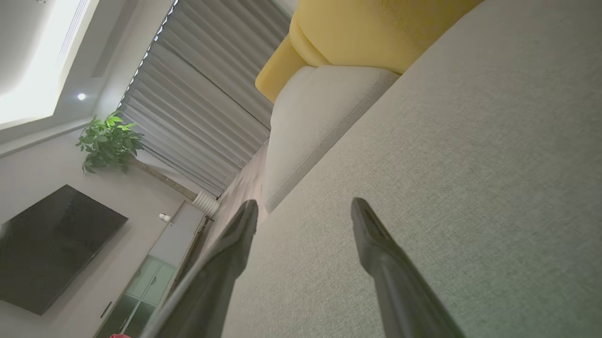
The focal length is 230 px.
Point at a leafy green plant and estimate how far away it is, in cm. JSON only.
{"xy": [109, 141], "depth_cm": 288.1}
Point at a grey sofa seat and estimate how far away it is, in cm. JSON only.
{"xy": [469, 154], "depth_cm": 19.4}
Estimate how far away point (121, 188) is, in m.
3.012
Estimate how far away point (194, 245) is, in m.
3.203
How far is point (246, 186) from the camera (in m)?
2.943
